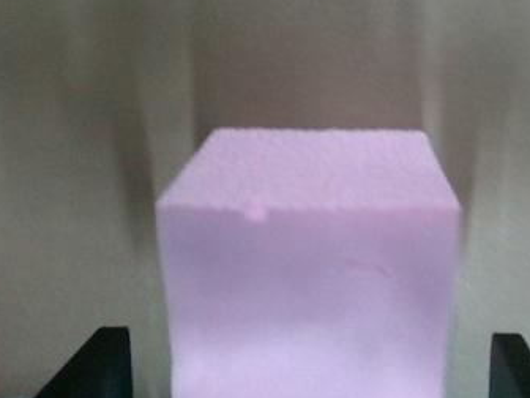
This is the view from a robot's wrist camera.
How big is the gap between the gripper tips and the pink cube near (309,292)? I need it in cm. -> 5.5 cm
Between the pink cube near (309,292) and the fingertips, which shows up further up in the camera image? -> the pink cube near (309,292)
